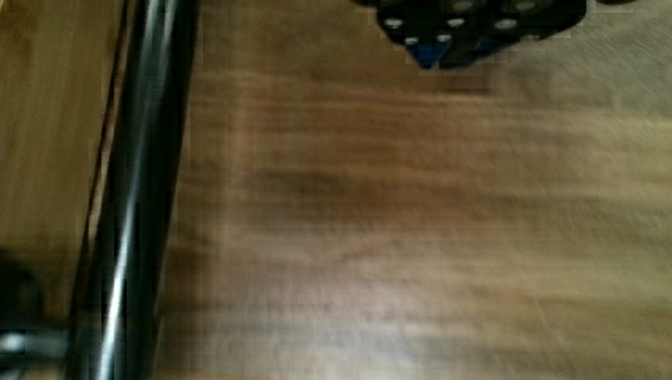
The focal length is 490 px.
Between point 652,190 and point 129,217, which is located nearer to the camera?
point 129,217

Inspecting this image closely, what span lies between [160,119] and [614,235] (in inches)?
7.67

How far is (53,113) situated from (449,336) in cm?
18.5

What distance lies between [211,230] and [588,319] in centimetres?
17.1

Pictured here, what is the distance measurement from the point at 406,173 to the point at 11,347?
0.16 meters

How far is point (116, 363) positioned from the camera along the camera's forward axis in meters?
0.14

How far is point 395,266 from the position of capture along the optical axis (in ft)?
0.72

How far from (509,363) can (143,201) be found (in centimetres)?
16.1

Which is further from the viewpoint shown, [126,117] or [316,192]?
[316,192]

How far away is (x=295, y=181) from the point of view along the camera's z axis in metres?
0.23

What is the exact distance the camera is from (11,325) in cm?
14.2

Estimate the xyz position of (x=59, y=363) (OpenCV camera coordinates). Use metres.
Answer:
(-0.084, 0.053, 0.145)

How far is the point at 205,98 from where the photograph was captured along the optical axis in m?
0.24

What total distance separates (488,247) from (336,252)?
0.07 metres

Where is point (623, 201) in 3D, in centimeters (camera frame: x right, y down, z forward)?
(12.6, 0.8, 22.2)

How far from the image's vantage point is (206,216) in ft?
0.74

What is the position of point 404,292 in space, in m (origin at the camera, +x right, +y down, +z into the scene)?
(0.027, 0.048, 0.217)

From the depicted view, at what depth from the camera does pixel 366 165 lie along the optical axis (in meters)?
0.23

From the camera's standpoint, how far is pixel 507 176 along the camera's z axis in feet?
0.74

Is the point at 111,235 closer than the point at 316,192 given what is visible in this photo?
Yes

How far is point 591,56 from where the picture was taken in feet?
0.77
